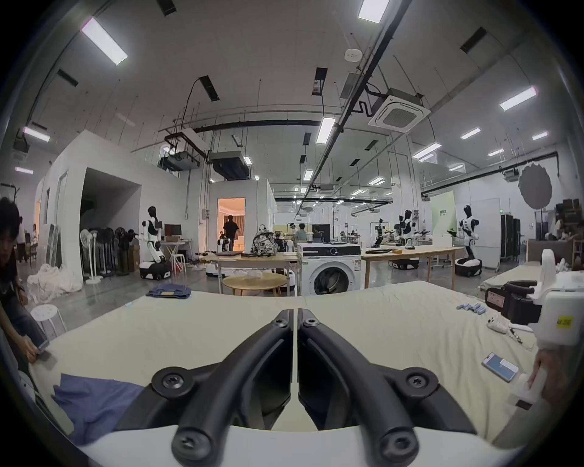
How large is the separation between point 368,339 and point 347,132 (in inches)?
299.97

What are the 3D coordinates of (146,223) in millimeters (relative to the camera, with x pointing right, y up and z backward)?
(-2949, 223, -2707)

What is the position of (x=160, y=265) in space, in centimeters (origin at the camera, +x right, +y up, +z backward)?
(-268.2, -64.6, -284.5)

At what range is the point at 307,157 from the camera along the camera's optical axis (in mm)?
8712

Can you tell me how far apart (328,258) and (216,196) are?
6.000m

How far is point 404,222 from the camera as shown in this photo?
3964 millimetres

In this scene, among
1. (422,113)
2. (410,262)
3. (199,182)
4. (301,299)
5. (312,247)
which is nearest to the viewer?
(301,299)

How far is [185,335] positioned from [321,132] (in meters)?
4.428

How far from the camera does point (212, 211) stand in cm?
623.8

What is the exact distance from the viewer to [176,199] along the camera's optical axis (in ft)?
16.926

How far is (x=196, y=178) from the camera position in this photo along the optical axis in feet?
18.169

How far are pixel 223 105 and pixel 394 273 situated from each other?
7.208 m

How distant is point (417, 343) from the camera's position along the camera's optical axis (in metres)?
0.430

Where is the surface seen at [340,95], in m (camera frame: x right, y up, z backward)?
(1.515, 4.321, -4.146)

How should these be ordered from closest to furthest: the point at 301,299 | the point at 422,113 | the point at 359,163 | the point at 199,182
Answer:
the point at 301,299 < the point at 422,113 < the point at 199,182 < the point at 359,163

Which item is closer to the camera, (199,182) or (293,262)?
(293,262)

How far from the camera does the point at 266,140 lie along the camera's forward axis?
7.109 metres

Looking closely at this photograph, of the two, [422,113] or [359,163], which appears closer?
[422,113]

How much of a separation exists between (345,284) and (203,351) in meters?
1.429

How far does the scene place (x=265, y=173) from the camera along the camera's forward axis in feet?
29.446

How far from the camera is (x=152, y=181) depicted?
3.895 meters

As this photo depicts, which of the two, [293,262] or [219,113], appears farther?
[219,113]

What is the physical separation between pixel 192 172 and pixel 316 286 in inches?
244.86
